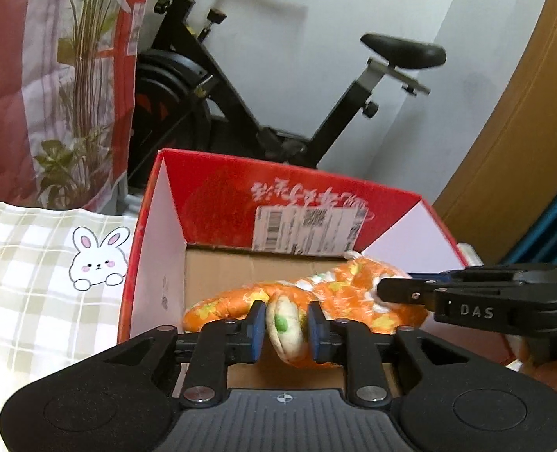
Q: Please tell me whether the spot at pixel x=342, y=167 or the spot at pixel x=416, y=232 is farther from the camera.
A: The spot at pixel x=342, y=167.
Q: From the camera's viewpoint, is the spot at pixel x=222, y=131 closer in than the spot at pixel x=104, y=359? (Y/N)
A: N.
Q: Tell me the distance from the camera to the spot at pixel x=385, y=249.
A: Roughly 35.4 centimeters.
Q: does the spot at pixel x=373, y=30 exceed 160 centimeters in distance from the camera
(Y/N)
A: N.
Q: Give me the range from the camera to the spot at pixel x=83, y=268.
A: Roughly 26.5 centimeters.
